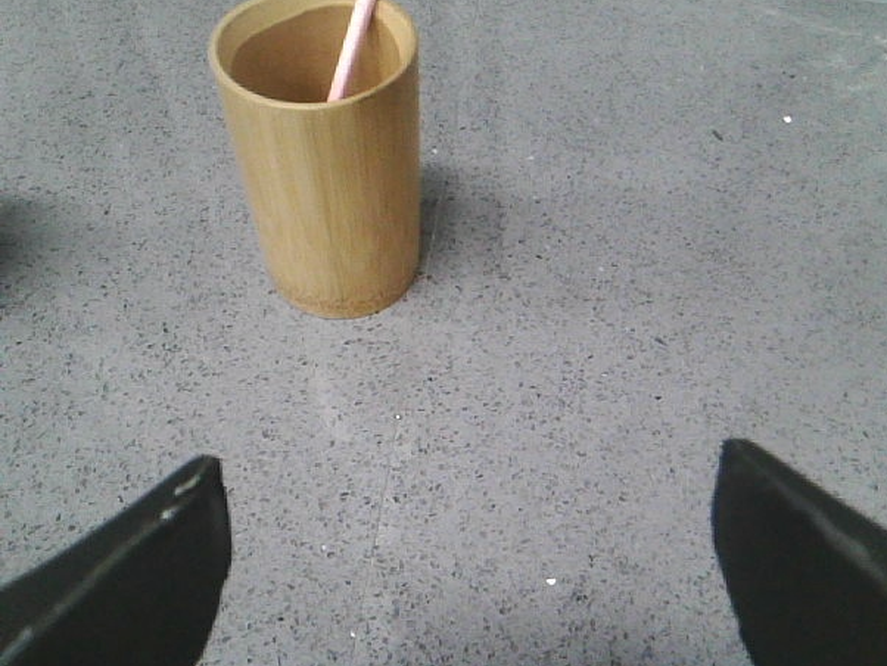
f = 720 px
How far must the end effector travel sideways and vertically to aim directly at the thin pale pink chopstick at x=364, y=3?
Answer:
4.6 centimeters to the left, 8.1 centimeters up
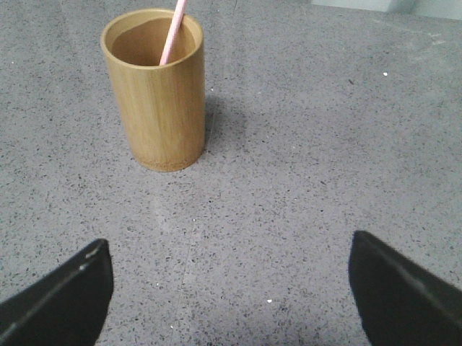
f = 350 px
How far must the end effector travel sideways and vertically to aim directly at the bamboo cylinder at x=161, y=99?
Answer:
5.7 centimeters to the left, 2.1 centimeters up
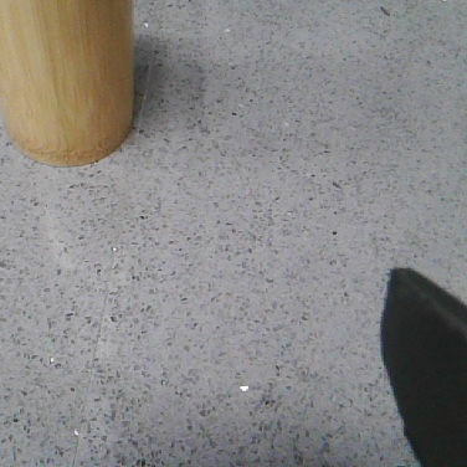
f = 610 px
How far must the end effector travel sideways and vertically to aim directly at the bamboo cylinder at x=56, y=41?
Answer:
5.8 centimeters to the left, 2.1 centimeters up
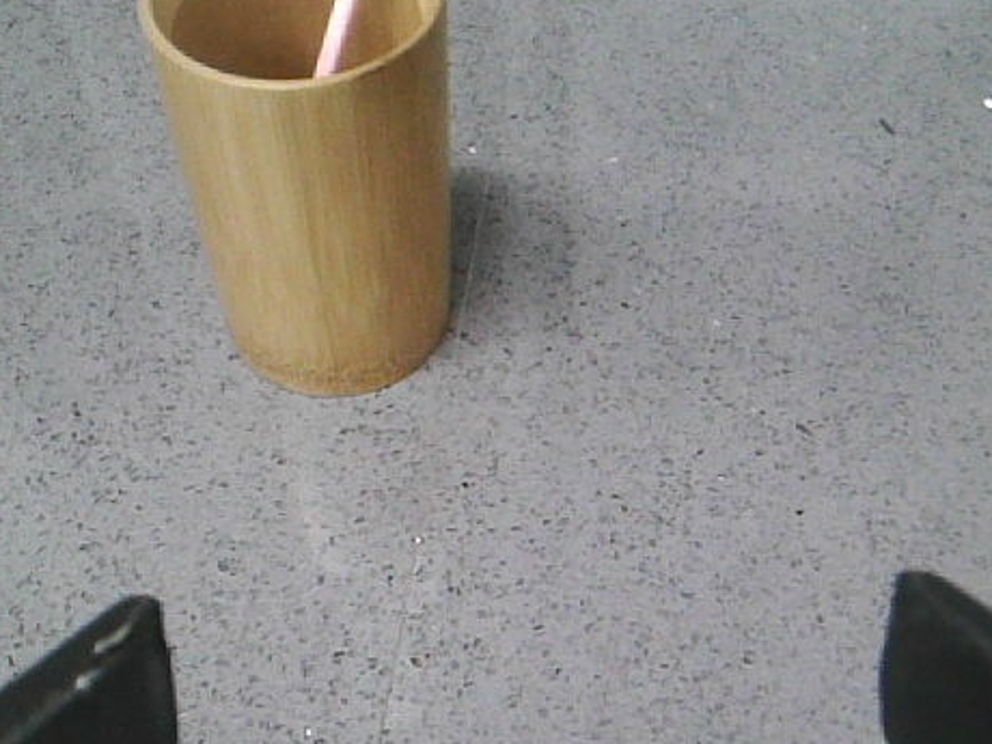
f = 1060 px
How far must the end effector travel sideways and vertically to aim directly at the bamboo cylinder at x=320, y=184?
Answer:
5.7 centimeters to the left, 1.9 centimeters up
